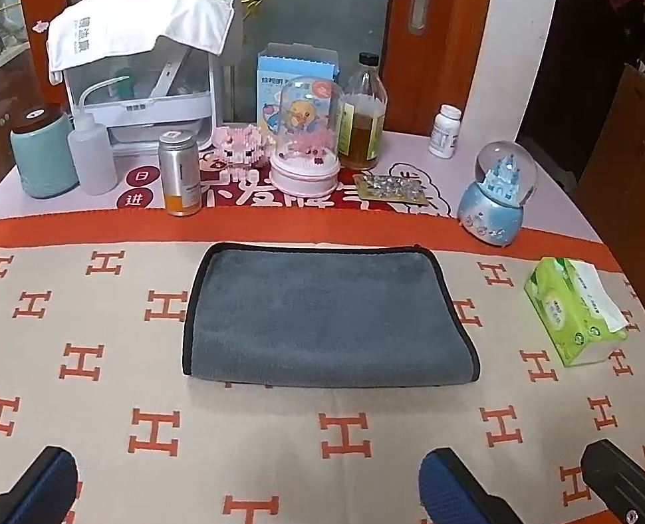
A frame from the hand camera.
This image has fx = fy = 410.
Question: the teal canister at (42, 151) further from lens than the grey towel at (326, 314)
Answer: Yes

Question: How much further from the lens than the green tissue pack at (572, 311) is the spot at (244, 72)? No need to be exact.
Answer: About 32 cm further away.

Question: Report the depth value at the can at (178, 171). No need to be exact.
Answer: Approximately 50 cm.

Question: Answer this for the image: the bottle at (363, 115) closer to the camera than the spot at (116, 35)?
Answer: No

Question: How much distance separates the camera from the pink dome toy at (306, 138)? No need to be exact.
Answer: It's roughly 59 cm from the lens.

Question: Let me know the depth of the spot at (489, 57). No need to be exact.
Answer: About 74 cm.

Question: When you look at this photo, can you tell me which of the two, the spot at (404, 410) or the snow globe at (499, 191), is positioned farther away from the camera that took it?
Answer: The more distant is the snow globe at (499, 191).

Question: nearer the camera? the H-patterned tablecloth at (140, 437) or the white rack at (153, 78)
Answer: I'd say the H-patterned tablecloth.

